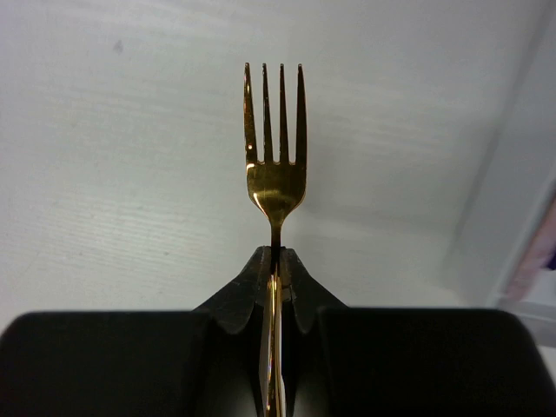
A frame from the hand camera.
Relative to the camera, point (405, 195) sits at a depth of 167 mm.
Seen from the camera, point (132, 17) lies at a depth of 141 mm.
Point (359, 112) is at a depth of 153 mm.
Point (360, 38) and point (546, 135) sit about 91 mm from each other.
